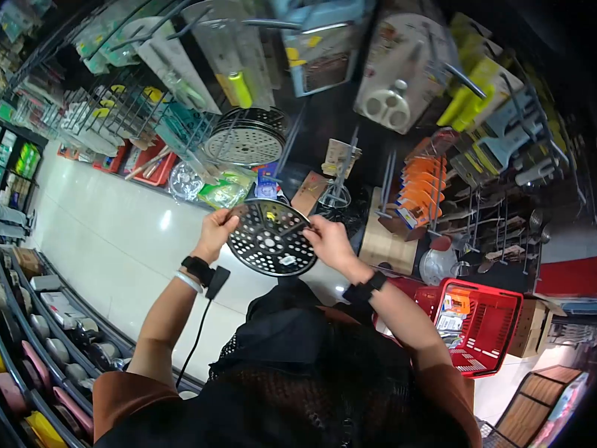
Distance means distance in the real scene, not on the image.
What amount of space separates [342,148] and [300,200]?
1.925ft

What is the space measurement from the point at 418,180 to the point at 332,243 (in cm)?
30.2

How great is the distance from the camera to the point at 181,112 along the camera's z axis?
52.1cm

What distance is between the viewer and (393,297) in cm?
32.7

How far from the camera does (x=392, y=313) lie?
12.40 inches

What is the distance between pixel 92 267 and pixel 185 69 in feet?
5.801

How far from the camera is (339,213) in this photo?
3.472 ft

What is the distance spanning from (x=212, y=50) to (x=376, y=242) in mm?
1021

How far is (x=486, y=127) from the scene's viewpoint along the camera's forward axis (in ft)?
0.941

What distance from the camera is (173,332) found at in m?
0.310

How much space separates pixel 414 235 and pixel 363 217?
1.053 feet

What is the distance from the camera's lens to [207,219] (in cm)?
44.1

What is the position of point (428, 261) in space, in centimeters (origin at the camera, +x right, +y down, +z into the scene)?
(62.7, 18.1, 97.2)

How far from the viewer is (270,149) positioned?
60.5 cm

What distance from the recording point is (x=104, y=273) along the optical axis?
4.162 feet

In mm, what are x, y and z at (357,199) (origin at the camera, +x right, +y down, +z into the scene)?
(281, -116, 1074)

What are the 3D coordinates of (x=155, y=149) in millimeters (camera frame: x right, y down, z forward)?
(-832, -439, 1104)

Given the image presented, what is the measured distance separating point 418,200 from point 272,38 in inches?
18.53
